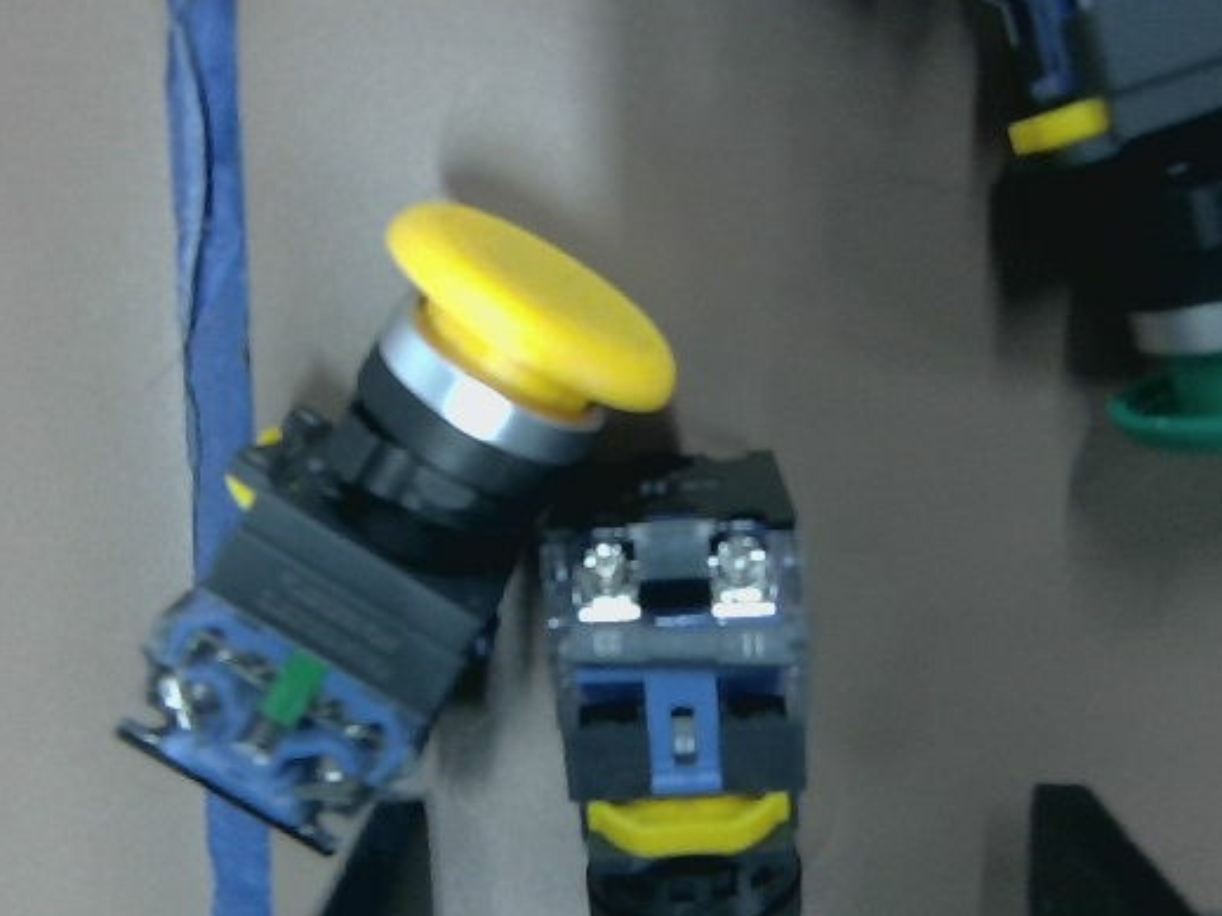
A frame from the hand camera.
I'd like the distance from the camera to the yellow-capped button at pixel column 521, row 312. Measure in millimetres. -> 121 millimetres.
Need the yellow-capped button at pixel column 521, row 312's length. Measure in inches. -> 1.5 inches.
